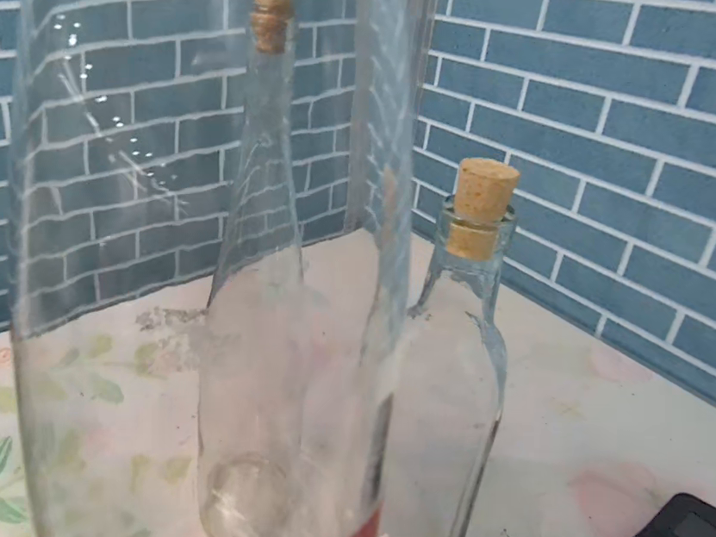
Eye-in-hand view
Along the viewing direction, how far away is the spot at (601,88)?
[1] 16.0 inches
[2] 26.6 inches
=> 2
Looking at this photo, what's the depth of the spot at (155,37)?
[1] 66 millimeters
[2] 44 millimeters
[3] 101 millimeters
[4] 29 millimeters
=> 3
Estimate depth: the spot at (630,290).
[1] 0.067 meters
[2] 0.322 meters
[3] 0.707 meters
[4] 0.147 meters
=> 3
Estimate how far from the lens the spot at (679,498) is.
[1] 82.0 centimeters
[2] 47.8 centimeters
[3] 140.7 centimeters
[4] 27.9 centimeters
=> 2
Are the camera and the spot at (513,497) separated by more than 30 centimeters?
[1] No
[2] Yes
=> 2
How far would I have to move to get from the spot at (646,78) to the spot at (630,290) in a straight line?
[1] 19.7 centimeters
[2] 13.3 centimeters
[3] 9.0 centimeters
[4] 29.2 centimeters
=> 1
